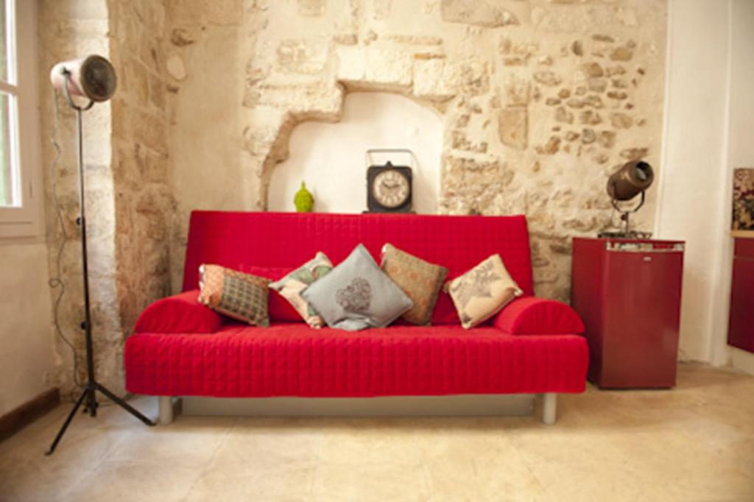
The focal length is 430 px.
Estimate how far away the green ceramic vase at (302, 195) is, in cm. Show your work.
Endpoints: (304, 181), (304, 212)
True size: about 20.8 cm
Size in pixels = 212 - 181 = 31 px
Distance = focal length * true size / size in pixels = 430 * 20.8 / 31 = 288.5 cm
